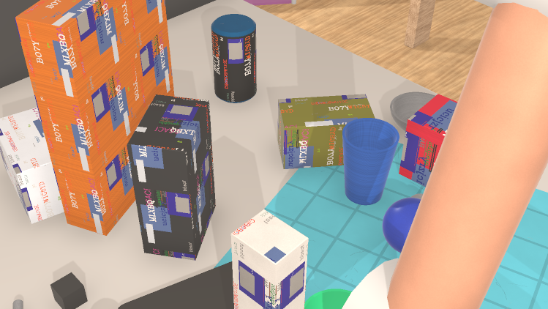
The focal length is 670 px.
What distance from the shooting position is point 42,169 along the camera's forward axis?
2.583 feet

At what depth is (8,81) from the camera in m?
1.062

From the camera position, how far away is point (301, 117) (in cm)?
88.1

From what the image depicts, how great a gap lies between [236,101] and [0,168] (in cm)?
35.1

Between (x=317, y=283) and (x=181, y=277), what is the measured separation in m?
0.154

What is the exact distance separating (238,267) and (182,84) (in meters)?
0.570

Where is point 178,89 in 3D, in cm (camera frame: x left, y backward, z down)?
(15.2, -105.9, -10.3)

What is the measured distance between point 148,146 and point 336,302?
0.259 m

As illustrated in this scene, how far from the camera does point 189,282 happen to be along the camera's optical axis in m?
0.744

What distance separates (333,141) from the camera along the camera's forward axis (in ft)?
2.913

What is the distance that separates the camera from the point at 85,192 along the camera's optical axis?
2.533 ft

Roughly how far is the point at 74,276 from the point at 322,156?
35.7cm

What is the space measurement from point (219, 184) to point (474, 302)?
1.611ft

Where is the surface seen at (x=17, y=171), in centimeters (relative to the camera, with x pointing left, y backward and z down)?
(29.9, -77.4, 2.0)

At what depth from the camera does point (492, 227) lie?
1.333ft

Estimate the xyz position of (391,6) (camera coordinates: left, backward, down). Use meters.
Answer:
(-0.475, -2.697, -0.594)

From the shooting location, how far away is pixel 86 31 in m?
0.669

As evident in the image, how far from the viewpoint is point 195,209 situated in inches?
29.50
